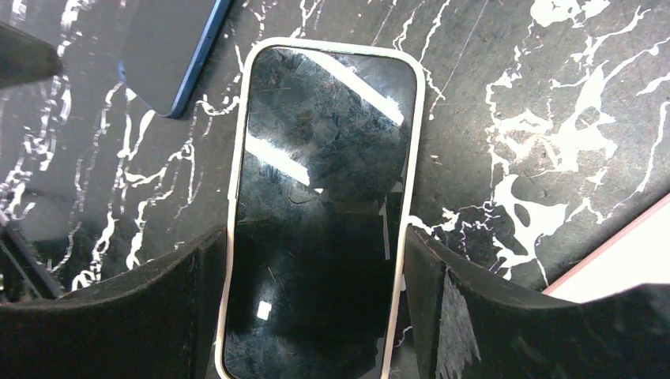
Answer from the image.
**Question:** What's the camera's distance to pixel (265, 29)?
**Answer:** 7.5 inches from the camera.

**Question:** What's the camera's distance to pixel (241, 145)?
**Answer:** 5.6 inches from the camera.

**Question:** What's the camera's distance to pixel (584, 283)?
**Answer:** 4.9 inches from the camera.

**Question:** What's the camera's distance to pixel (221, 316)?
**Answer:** 5.7 inches from the camera.

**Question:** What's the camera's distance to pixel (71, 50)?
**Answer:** 10.9 inches from the camera.

